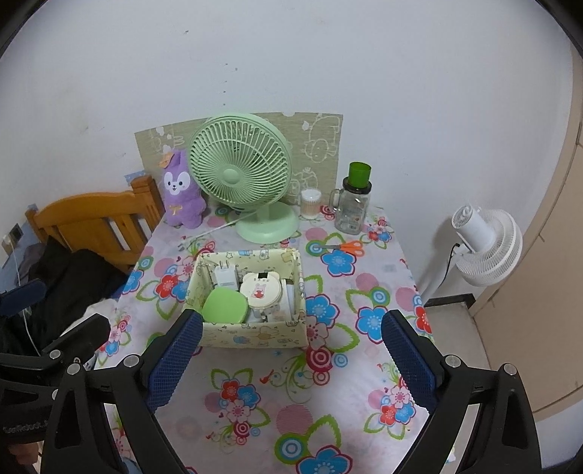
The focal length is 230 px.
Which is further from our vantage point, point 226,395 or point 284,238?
point 284,238

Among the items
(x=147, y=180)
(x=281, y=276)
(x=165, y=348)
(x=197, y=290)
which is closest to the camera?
(x=165, y=348)

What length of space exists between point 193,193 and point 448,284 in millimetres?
1323

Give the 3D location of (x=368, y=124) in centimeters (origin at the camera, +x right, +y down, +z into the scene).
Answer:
(20.5, -30.4, 54.5)

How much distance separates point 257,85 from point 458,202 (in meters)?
0.774

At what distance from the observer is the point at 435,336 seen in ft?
3.486

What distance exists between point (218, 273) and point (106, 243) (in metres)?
0.763

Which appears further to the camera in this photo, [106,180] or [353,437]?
[106,180]

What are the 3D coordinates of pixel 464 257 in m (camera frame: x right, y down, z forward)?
(0.597, 0.062, 0.636)

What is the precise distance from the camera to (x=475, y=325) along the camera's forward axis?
1059 millimetres

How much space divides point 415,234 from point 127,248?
3.858 feet

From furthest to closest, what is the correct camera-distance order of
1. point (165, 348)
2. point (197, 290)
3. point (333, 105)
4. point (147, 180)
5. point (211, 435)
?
1. point (147, 180)
2. point (333, 105)
3. point (197, 290)
4. point (211, 435)
5. point (165, 348)

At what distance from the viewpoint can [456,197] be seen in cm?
68.3

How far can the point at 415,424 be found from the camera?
251 mm

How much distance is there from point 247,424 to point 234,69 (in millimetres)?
729

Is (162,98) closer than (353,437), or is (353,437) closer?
(353,437)

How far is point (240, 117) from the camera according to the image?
35.2 centimetres

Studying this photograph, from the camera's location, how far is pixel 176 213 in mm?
597

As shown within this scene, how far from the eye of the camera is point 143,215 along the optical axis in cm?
66.8

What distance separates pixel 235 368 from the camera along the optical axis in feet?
1.142

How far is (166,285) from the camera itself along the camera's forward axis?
0.482 m

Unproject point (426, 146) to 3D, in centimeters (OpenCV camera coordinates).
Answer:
(40.4, -27.7, 57.1)

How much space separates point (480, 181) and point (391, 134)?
1.416 feet
